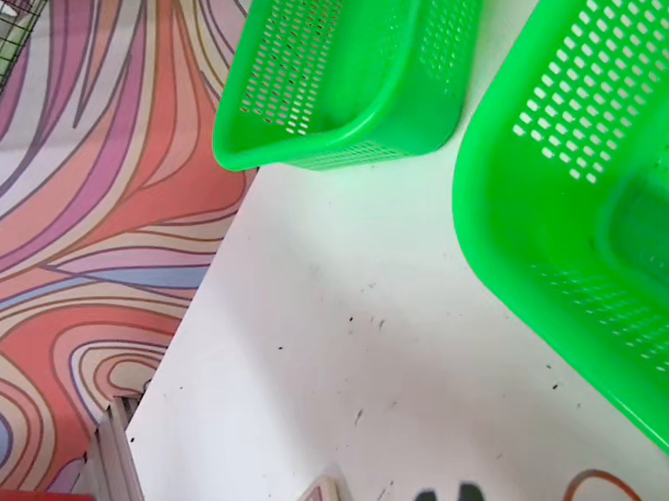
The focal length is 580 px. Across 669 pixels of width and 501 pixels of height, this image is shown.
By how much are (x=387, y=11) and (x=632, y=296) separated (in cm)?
39.9

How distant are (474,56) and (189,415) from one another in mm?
440

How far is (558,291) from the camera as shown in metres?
0.245

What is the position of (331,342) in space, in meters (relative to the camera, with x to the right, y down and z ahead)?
(0.001, 0.070, 0.501)

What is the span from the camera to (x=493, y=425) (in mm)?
353

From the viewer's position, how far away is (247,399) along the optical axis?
572 millimetres

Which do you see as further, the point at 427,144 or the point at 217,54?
the point at 217,54

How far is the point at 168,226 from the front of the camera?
0.751 metres

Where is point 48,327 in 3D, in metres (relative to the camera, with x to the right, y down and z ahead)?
(-0.312, 0.075, 0.738)

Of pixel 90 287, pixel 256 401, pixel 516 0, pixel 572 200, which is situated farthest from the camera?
pixel 90 287

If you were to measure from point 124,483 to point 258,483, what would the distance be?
24.6 centimetres

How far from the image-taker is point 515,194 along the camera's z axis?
0.297 meters

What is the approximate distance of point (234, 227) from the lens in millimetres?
700

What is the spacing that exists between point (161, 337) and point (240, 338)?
226 millimetres

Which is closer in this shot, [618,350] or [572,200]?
[618,350]

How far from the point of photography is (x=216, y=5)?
674 mm

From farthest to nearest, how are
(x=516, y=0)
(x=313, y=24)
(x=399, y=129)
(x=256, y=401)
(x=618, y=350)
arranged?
1. (x=313, y=24)
2. (x=256, y=401)
3. (x=516, y=0)
4. (x=399, y=129)
5. (x=618, y=350)

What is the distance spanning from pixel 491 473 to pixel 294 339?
0.239 meters

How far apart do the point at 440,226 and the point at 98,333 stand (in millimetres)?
495

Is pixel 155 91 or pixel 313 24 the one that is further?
pixel 155 91

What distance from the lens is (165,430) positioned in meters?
0.676

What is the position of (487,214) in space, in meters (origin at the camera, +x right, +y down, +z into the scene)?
(0.078, -0.017, 0.282)

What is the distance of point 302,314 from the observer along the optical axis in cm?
54.2
